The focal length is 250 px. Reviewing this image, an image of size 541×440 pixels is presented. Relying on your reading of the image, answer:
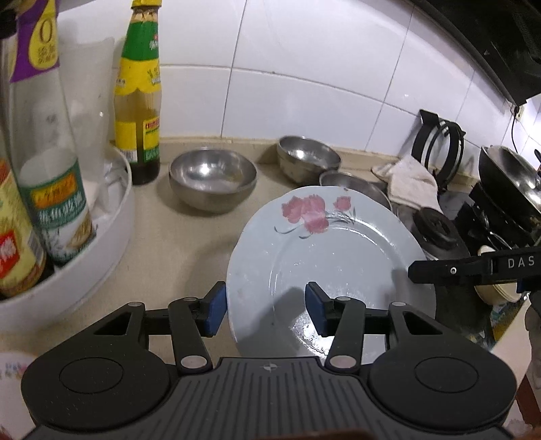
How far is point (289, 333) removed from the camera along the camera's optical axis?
0.452 ft

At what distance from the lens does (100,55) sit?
5.76 inches

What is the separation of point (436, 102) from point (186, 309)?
697 millimetres

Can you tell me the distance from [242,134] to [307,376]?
0.421 metres

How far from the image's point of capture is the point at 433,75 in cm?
42.1

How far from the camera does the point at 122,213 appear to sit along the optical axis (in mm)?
215

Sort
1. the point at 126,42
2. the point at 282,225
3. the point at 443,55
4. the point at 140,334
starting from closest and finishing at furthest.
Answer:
the point at 140,334 → the point at 282,225 → the point at 126,42 → the point at 443,55

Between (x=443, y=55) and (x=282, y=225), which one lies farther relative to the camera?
(x=443, y=55)

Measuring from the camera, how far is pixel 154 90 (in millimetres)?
256

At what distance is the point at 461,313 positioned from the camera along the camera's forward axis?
0.266 meters

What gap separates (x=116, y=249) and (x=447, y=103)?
0.773 m

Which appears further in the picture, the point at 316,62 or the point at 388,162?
the point at 388,162

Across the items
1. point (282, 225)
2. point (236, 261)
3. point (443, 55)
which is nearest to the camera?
point (236, 261)

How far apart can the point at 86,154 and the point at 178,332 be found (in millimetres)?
238

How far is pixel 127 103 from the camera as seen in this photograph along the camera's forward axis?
245 millimetres

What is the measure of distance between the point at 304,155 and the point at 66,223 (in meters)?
0.379

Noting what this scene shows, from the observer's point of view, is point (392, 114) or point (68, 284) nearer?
point (68, 284)

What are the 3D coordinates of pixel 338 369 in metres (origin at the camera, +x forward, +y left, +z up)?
(0.056, -0.018, -0.036)

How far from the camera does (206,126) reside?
38.5 centimetres

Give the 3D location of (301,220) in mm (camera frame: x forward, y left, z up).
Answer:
(181, -23, 6)

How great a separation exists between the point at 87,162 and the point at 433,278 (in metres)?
0.339

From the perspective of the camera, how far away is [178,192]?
282mm

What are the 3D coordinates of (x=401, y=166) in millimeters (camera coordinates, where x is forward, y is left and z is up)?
(512, -305, 144)
